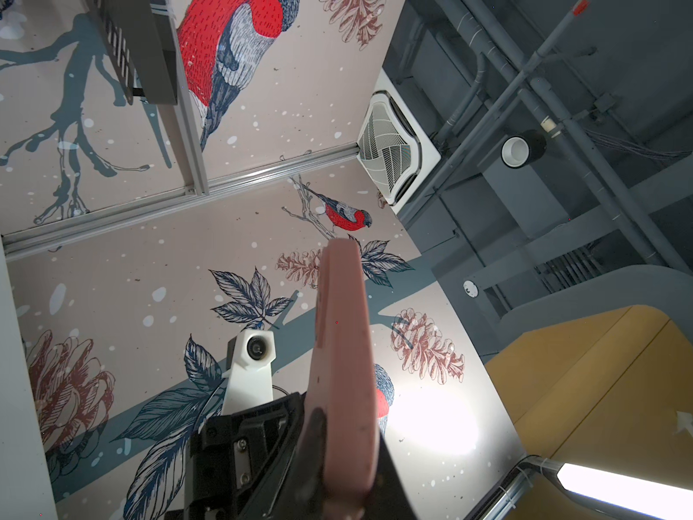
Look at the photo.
depth reading for the point at (36, 436):
0.499 metres
more distant: the point at (417, 293) or the point at (355, 44):
the point at (417, 293)
sensor-to-point at (548, 252) distance:
1.906 metres
deeper object, the point at (63, 419) vs the point at (361, 73):
the point at (361, 73)
the point at (166, 196) depth estimate:
0.770 metres
